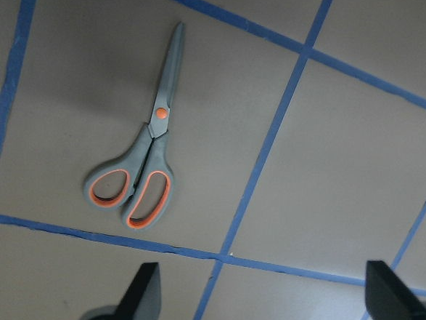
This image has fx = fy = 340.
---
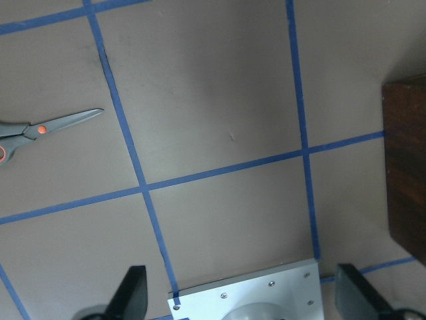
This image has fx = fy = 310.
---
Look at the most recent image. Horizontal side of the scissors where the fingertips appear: right
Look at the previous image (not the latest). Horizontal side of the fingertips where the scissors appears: left
